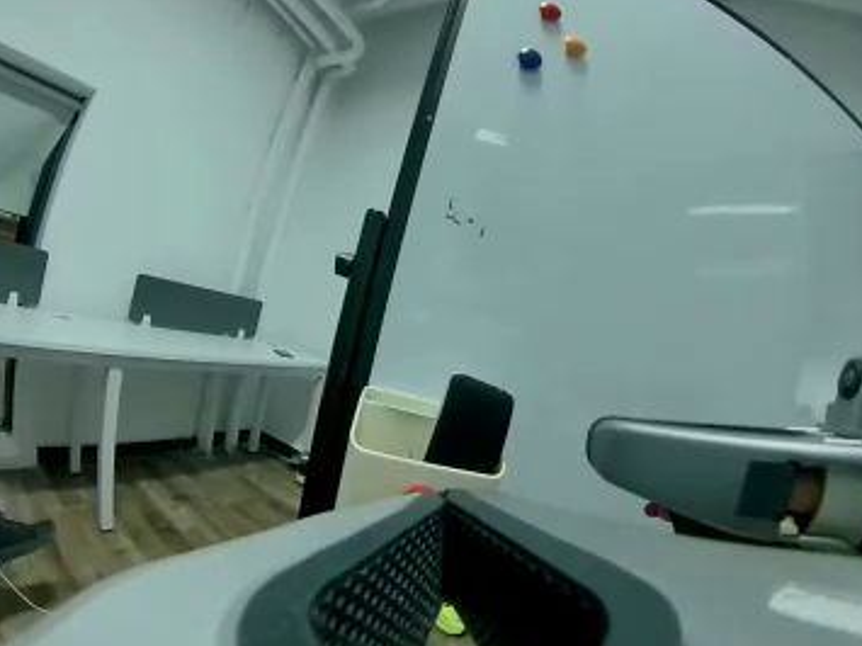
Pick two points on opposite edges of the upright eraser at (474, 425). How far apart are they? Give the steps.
Physical size ≈ 5.5 cm
Opposite edges: (437, 416), (506, 433)
Size in pixels = √((506 - 437)² + (433 - 416)²) = 71 px
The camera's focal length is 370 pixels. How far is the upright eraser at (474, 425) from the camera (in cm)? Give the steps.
Depth = focal length · physical size / size in pixels = 370 · 5.5 / 71 = 28.7 cm
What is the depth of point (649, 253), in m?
0.37
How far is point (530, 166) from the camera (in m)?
0.36
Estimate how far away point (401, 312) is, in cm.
35.0
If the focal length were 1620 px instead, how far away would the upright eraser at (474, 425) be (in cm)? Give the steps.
Depth = focal length · physical size / size in pixels = 1620 · 5.5 / 71 = 125.5 cm
